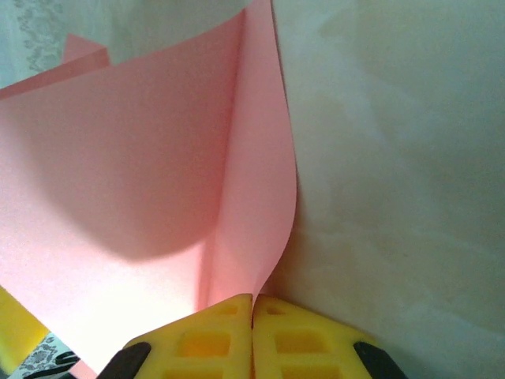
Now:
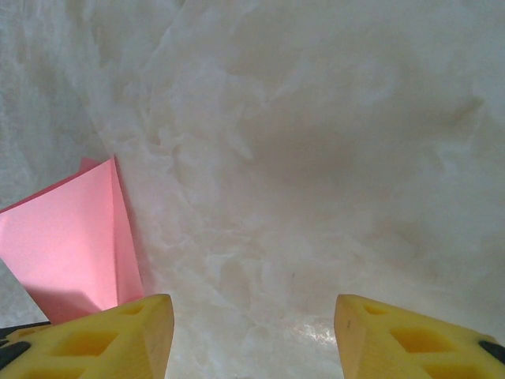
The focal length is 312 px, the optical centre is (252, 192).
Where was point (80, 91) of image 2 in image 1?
out of view
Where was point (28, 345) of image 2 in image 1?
on the gripper
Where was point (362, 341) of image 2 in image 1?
on the gripper
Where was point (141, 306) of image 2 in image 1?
on the gripper
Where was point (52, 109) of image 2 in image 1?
out of view
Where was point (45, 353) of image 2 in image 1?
on the gripper
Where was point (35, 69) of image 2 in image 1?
out of view
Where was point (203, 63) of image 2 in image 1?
out of view
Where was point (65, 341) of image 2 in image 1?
on the gripper
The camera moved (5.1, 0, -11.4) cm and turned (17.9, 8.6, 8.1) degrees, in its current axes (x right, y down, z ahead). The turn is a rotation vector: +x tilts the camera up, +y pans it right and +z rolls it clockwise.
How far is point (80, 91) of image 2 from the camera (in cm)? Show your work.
Match in image 1: out of view, so can't triangulate
Estimated depth ≈ 24.4 cm
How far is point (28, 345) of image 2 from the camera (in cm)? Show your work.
Match in image 1: it moves with the camera, so can't triangulate
Estimated depth ≈ 6.2 cm
